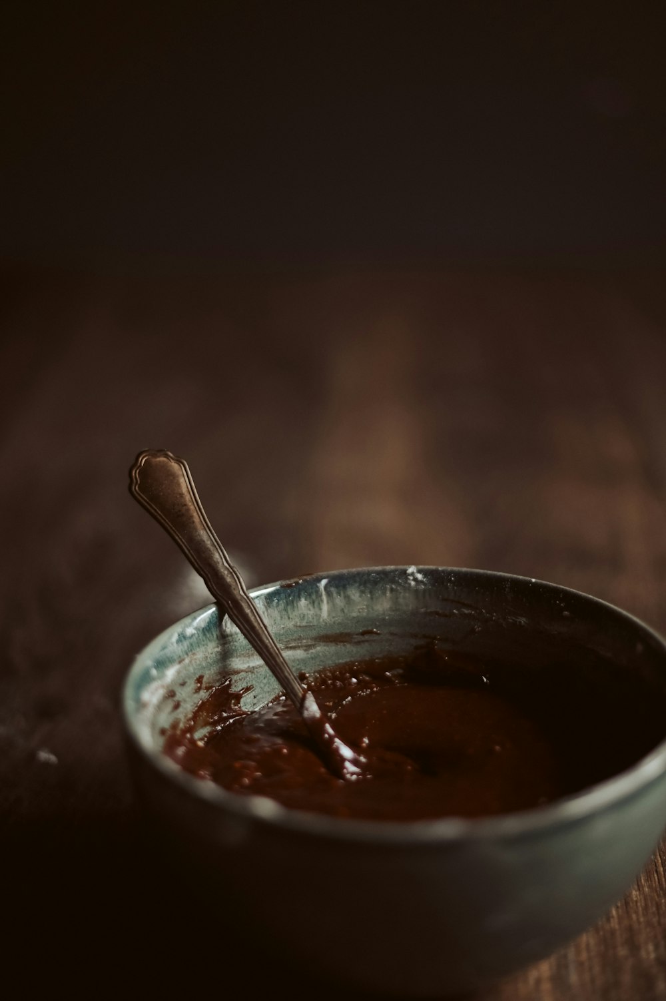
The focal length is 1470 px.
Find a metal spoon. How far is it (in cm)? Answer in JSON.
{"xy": [228, 590], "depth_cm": 40.4}
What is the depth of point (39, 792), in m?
0.420
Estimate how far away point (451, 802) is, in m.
0.360
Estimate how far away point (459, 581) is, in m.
0.420
